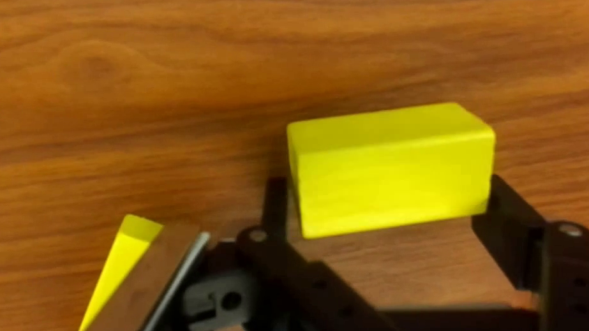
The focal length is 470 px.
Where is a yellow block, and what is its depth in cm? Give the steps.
Position in the image: (391, 167)
Endpoints: (293, 181), (493, 153)
Span in the image = sqrt((493 - 293)^2 + (181 - 153)^2) = 202 px
True span: about 5.9 cm
Distance from the camera = focal length * true span / span in the image = 470 * 5.9 / 202 = 13.7 cm
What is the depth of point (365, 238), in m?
0.182
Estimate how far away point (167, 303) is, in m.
0.094
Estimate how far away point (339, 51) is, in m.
0.158
